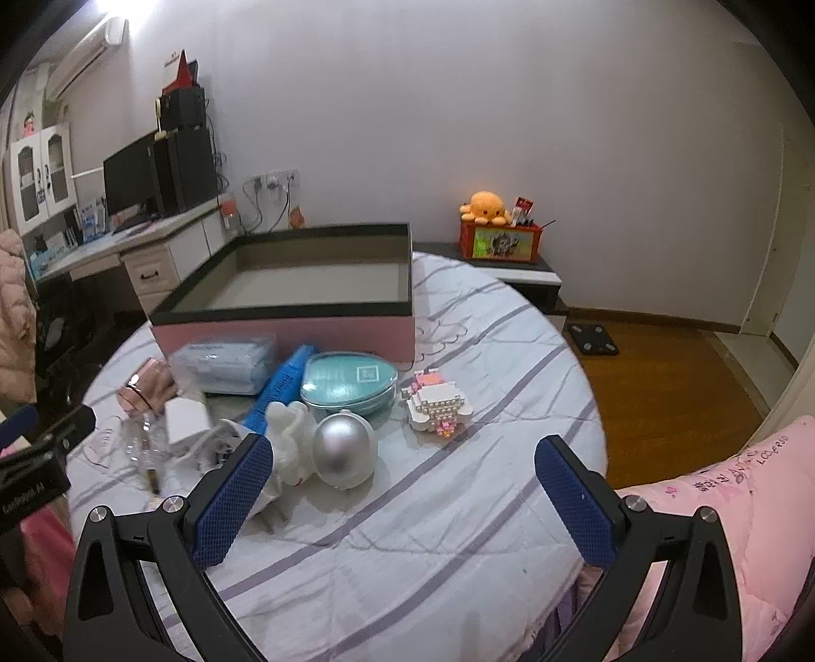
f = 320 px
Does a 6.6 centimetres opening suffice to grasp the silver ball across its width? Yes.
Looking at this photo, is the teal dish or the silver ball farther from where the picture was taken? The teal dish.
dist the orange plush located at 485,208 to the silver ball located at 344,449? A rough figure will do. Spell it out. One hundred nineteen centimetres.
